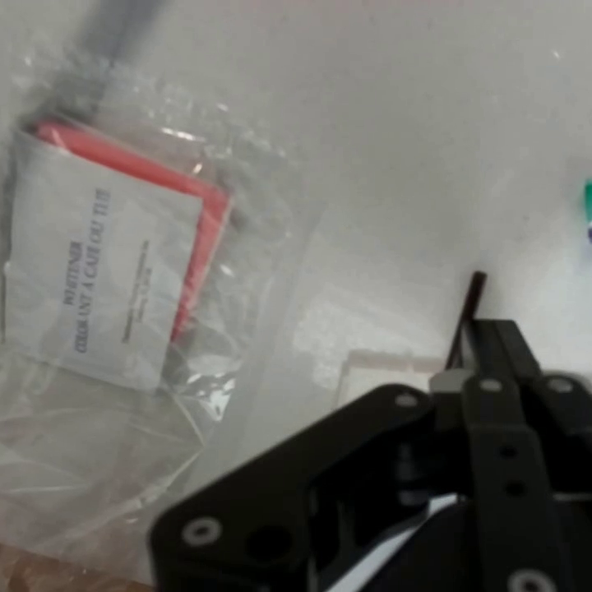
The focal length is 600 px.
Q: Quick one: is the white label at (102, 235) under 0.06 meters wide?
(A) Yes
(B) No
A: (A) Yes
